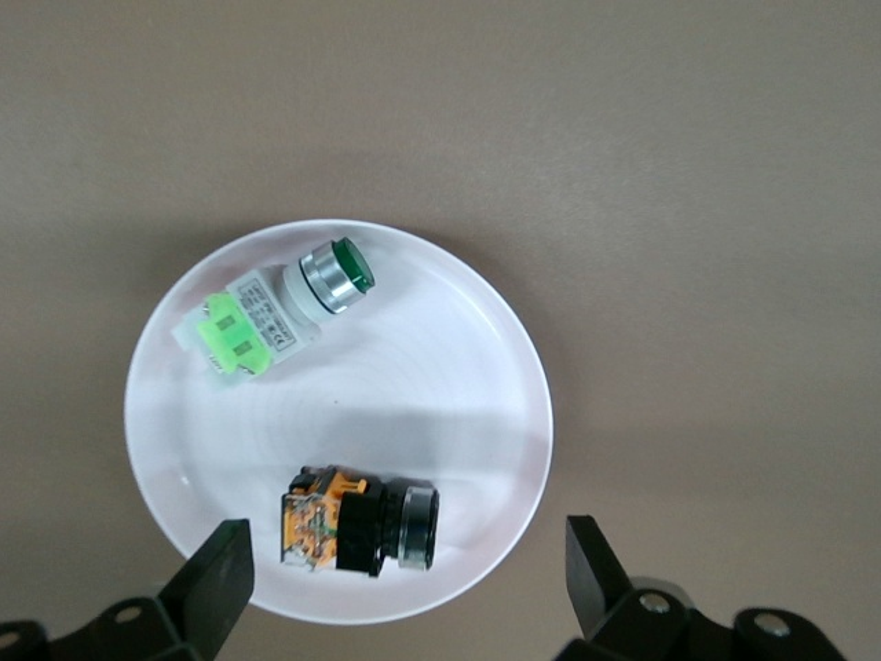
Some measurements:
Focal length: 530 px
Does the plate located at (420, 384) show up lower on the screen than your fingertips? no
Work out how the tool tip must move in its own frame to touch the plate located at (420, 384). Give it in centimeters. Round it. right 0 cm / up 3 cm / forward 8 cm
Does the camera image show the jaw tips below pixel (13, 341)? yes
